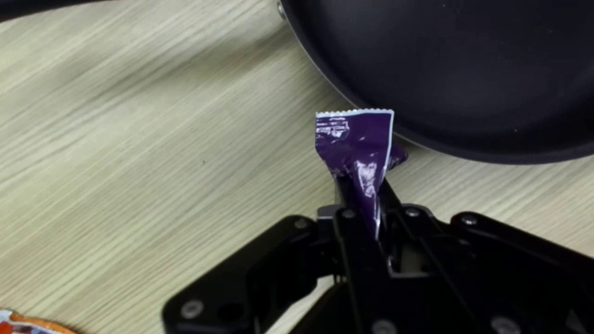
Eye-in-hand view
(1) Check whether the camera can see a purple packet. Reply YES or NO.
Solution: YES.
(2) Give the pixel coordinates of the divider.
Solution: Not in the image.
